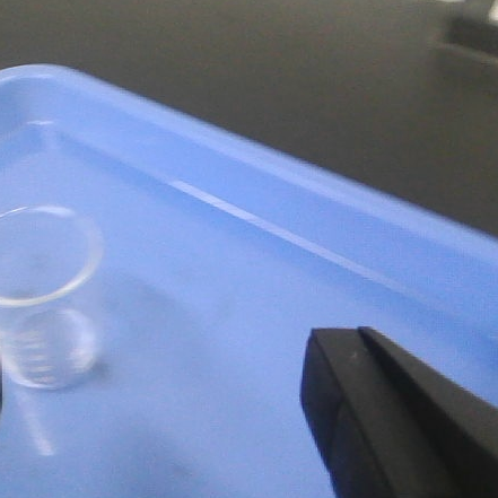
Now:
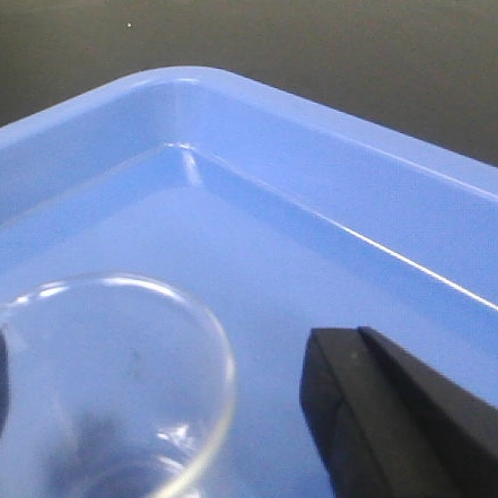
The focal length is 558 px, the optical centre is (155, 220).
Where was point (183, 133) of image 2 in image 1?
[42, 113]
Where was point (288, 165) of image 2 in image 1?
[119, 136]
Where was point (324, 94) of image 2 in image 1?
[140, 81]
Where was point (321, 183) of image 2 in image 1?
[141, 147]
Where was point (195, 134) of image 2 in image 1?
[51, 115]
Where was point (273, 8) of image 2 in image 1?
[97, 5]
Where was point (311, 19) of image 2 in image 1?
[127, 17]
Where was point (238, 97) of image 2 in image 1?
[81, 88]
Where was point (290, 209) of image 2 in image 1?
[123, 165]
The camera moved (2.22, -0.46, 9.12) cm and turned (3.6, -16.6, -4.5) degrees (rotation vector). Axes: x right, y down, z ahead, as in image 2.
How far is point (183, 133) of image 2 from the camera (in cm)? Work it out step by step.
Match in image 1: (42, 113)
Lens distortion: small
Corrected for the turn = (42, 113) rotated by (-3.6, 16.6, 4.5) degrees = (213, 148)
Disparity in x = 213 - 183 = 30 px
Pixels from centre = 213 - 155 = 58 px
Depth = (focal length * move right - pixels from centre * move ahead) / disparity = (558 * 2.22 - 58 * 9.12) / 30 = (1238.76 - 528.96) / 30 = 709.8 / 30 = 23.7 cm
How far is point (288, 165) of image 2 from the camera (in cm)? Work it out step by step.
Match in image 1: (119, 136)
Lens distortion: small
Corrected for the turn = (119, 136) rotated by (-3.6, 16.6, 4.5) degrees = (288, 174)
Disparity in y = 174 - 165 = 9 px, too small to triangulate
Estimated depth ~ 20.1 cm
